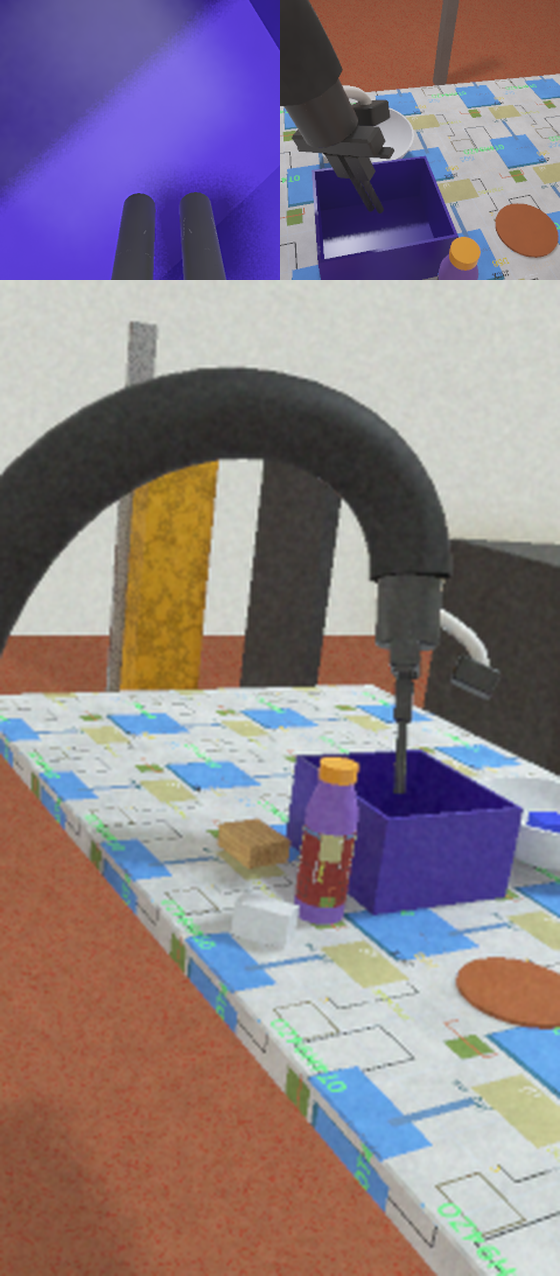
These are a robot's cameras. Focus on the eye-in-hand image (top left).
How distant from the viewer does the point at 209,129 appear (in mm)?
185

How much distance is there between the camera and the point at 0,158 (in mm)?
164

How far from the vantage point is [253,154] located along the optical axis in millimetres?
194

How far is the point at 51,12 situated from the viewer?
0.513 ft

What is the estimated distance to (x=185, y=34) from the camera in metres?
0.171

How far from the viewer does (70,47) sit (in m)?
0.161

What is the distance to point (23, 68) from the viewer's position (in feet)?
0.519
